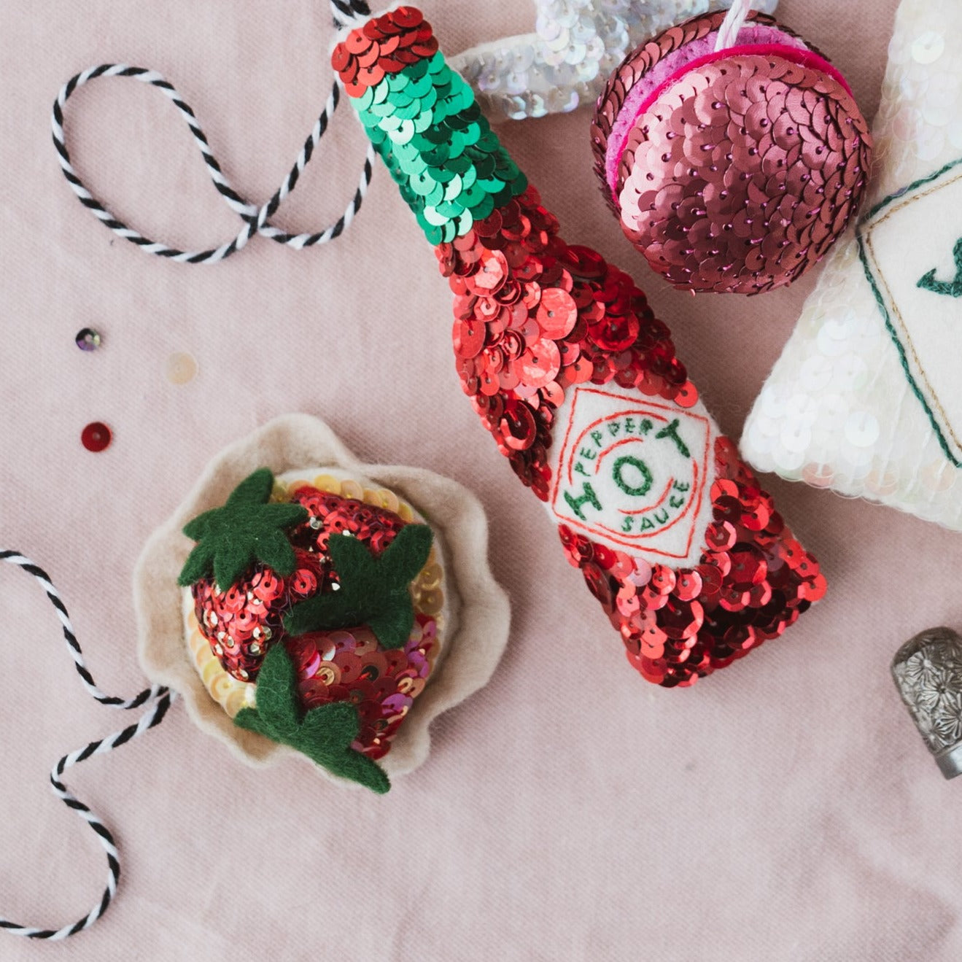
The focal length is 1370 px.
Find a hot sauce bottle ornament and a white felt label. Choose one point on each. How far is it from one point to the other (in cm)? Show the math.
Hot sauce bottle ornament: pixel (582, 382), depth ~ 20.8 cm
White felt label: pixel (633, 472), depth ~ 21.0 cm
Gap in the image plane ~ 1.6 cm
Depth gap = 21.0 - 20.8 = 0.2 cm
Distance = sqrt(gap in the image plane**2 + depth gap**2) = sqrt(1.6**2 + 0.2**2) = 1.6 cm
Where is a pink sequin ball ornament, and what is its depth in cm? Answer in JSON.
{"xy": [730, 154], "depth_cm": 19.0}
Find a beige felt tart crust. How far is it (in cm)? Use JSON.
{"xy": [313, 458], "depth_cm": 23.8}
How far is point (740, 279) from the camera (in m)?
0.202
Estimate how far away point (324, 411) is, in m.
0.241
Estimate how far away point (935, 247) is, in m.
0.200
